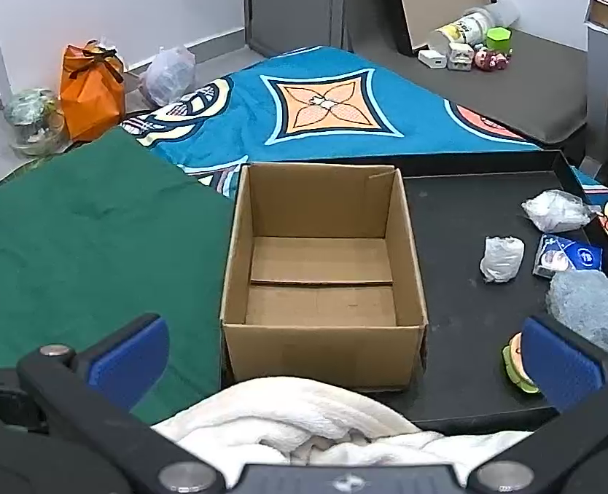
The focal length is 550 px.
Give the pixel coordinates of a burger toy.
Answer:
(515, 358)

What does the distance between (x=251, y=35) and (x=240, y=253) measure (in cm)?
168.2

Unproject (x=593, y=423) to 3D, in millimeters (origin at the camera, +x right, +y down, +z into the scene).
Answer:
(42, 27, 69)

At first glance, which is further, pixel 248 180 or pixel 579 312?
pixel 248 180

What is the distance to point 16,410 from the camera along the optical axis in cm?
8.7

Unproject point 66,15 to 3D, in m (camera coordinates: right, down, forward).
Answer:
(-0.735, -0.677, 1.426)

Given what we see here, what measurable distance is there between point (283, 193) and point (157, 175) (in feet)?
0.758

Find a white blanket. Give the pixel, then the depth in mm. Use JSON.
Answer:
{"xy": [295, 420], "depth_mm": 354}

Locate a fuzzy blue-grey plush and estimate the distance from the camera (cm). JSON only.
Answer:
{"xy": [587, 306], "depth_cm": 43.4}

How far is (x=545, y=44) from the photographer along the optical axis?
104.7cm

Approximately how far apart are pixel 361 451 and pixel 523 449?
0.318 metres

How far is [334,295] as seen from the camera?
52.9 centimetres

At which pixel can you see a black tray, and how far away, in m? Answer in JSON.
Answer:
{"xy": [463, 320], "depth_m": 0.515}

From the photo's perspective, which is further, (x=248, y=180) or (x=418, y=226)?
(x=418, y=226)

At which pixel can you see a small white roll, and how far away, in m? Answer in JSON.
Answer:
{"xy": [501, 258], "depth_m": 0.523}

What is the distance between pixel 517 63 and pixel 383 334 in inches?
31.88

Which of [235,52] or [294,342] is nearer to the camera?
[294,342]

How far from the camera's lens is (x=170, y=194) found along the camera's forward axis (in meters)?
0.665

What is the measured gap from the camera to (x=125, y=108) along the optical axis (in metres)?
1.552

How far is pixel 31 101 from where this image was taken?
1.391m

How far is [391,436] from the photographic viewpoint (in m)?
0.391

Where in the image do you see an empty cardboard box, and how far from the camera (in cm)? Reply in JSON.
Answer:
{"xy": [324, 268], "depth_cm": 55.3}

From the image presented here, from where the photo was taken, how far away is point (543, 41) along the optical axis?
106.4 centimetres
